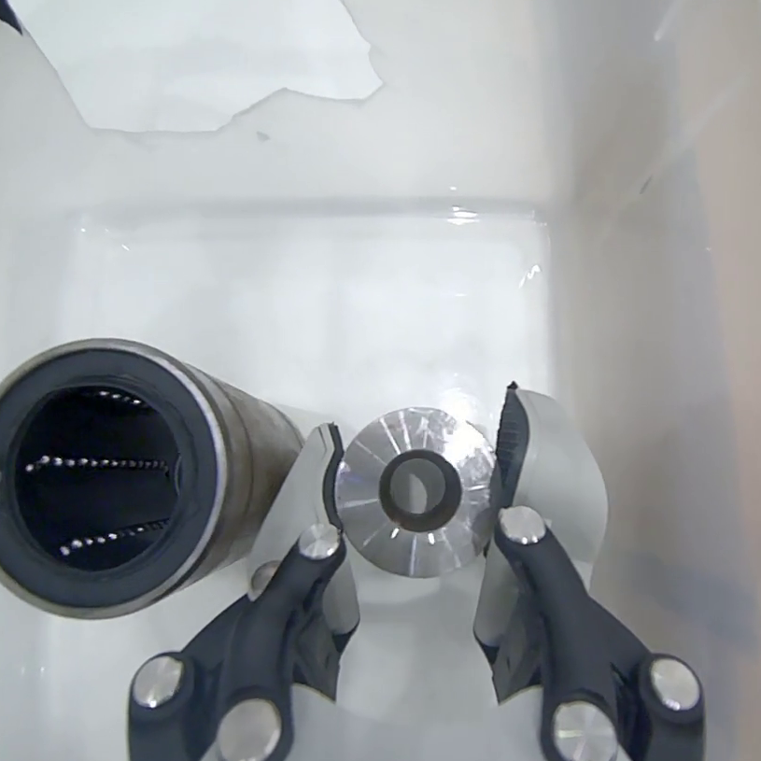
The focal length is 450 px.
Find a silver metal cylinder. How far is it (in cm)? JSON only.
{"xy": [119, 474], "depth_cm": 11.0}
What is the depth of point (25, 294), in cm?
14.4
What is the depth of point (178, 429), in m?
0.080
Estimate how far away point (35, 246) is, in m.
0.146
